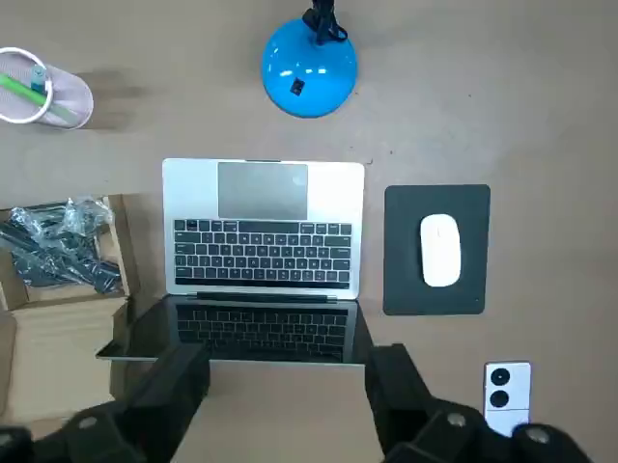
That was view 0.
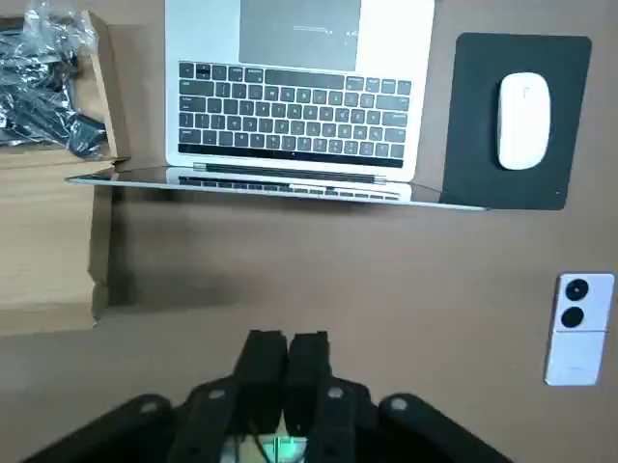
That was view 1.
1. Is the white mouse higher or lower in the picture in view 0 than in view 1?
lower
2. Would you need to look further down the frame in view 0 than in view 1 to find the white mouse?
yes
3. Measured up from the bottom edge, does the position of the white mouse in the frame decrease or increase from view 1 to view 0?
decrease
